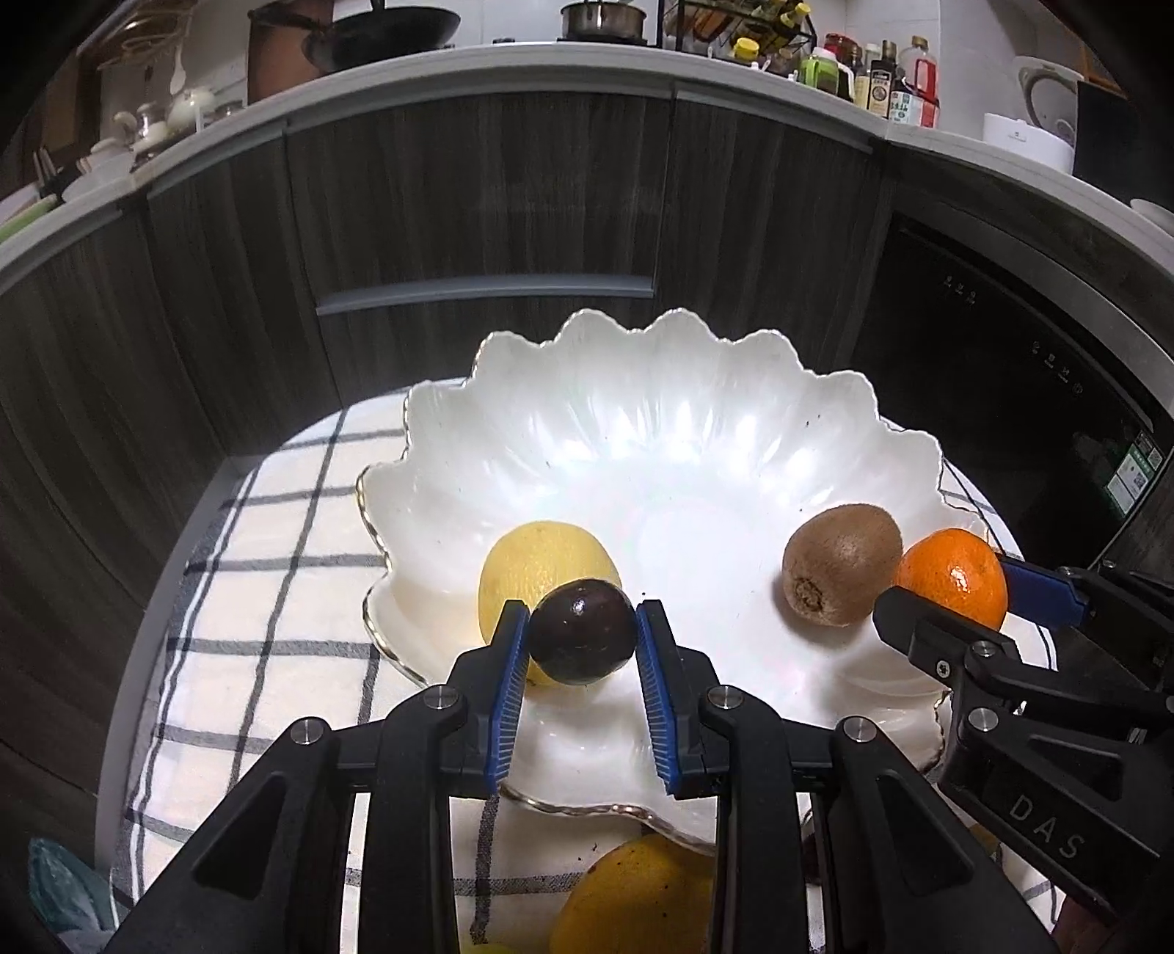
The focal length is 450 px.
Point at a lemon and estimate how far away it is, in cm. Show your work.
Location: (536, 558)
Opposite edges: (477, 594), (600, 543)
Size in pixels = √((600 - 477)² + (594 - 543)²) = 133 px
Real size ≈ 4.9 cm
Distance from the camera = focal length × real size / size in pixels = 450 × 4.9 / 133 = 16.6 cm
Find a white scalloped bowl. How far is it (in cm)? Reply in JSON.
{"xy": [690, 448], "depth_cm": 27.8}
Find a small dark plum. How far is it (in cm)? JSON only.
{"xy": [580, 637], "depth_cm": 10.7}
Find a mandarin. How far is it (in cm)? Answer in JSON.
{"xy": [952, 568], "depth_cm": 10.3}
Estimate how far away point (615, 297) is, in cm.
68.9
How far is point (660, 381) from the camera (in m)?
0.282
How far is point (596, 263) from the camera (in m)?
0.652
